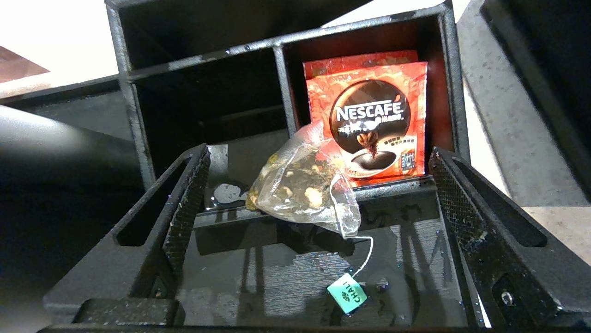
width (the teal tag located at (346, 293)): 0.8 inches
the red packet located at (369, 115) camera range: 6.5 inches
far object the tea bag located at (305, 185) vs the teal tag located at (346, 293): the teal tag
